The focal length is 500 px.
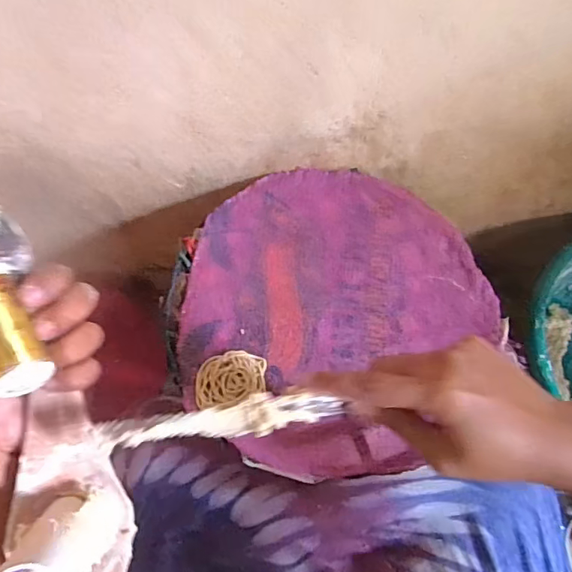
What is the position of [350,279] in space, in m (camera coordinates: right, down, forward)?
(0.073, -0.007, 0.557)

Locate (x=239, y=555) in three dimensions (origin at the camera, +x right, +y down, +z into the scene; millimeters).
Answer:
(-47, 271, 500)

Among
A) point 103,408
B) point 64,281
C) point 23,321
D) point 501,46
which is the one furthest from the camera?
point 103,408

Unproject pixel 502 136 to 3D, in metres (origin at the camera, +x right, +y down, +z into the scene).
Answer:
(0.261, -0.181, 0.600)

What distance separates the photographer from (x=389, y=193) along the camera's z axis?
1.970 feet

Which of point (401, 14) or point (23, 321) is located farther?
point (401, 14)

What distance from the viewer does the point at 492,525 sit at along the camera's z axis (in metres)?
0.511

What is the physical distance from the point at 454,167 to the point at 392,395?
0.430m

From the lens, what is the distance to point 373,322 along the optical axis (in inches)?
20.96

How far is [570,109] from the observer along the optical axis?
0.566 meters

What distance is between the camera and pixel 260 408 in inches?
11.72

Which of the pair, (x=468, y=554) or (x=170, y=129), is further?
(x=170, y=129)

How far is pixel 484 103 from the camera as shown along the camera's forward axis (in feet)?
1.828

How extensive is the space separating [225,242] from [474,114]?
12.60 inches

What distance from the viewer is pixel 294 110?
1.786 ft

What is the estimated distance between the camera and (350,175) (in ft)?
2.026

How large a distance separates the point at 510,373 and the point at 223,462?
0.368 m

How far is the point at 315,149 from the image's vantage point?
59.4 cm

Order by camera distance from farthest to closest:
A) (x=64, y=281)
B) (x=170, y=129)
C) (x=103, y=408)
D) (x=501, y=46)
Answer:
(x=103, y=408), (x=170, y=129), (x=501, y=46), (x=64, y=281)

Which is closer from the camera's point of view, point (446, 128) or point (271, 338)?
point (271, 338)

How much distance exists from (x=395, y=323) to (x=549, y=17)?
0.331 metres

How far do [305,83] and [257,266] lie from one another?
20.0 centimetres

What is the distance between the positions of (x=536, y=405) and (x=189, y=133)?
0.447m
